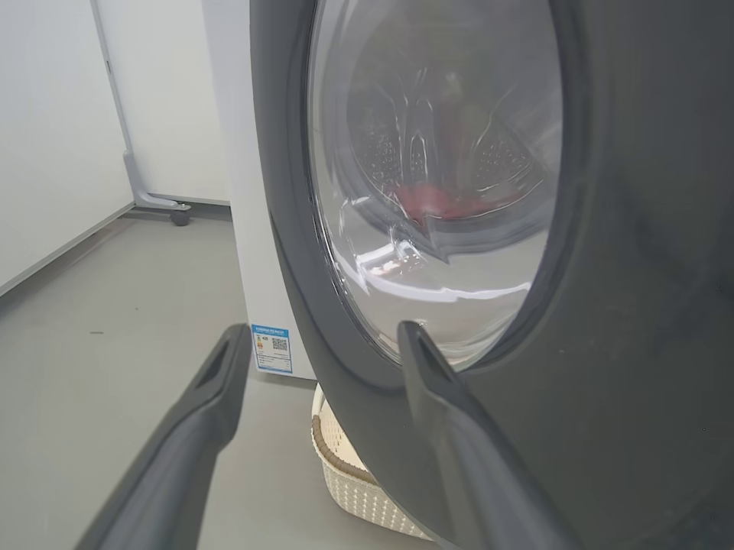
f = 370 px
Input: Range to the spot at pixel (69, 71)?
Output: About 80 centimeters from the camera.
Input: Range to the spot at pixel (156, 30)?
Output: About 86 centimeters from the camera.
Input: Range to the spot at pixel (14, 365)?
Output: About 50 centimeters from the camera.
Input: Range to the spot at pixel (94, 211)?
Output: About 93 centimeters from the camera.
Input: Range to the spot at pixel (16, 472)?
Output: About 39 centimeters from the camera.
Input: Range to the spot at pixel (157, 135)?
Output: About 99 centimeters from the camera.
